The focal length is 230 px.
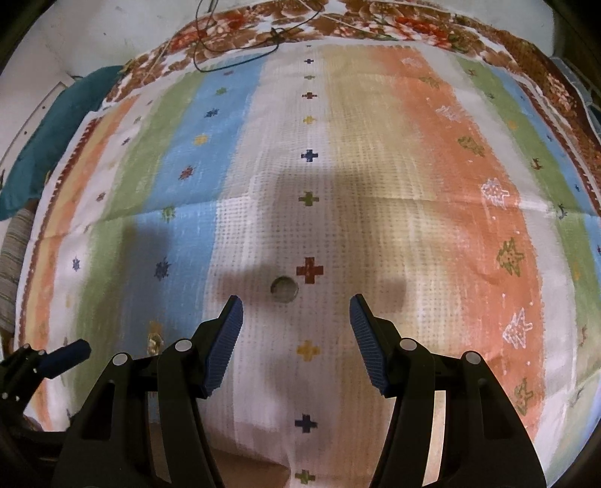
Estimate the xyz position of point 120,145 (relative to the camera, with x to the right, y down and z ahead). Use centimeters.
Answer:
(-33.0, -18.4, 30.1)

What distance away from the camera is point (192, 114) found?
285 millimetres

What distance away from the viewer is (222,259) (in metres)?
0.18

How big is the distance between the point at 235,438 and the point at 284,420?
0.05m

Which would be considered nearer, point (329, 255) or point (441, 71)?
point (329, 255)

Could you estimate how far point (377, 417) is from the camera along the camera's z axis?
0.12 metres

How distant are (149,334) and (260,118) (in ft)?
0.87

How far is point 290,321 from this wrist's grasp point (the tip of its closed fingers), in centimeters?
3.5

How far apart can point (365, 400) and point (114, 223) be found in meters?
0.33

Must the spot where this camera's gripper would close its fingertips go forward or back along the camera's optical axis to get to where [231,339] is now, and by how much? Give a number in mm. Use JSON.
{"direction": "back", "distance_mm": 32}

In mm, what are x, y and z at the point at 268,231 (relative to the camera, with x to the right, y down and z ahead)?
(-26, -11, 186)

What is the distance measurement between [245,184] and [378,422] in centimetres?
22.9

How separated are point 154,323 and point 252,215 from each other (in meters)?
0.14

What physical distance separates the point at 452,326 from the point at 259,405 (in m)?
0.15

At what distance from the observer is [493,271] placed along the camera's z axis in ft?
0.48

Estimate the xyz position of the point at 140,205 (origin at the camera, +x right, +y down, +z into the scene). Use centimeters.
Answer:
(-19.3, -4.8, 22.9)

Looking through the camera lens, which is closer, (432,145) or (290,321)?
(290,321)

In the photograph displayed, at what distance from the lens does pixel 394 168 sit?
0.635 feet

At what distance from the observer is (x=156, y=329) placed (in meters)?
0.17

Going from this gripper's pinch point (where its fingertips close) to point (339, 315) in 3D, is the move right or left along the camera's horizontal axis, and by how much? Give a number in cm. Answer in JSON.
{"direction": "right", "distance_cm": 2.6}

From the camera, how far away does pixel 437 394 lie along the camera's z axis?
0.395 ft

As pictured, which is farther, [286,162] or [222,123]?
[222,123]

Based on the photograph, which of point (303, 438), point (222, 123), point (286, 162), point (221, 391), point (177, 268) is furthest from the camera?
point (222, 123)

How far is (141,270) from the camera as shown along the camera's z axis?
0.641 feet

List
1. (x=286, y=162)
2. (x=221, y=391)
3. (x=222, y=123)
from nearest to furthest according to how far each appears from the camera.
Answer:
(x=221, y=391)
(x=286, y=162)
(x=222, y=123)

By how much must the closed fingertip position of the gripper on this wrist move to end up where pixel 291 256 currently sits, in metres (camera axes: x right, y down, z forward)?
(-0.007, -0.028, 0.047)

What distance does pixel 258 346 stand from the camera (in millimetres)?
154
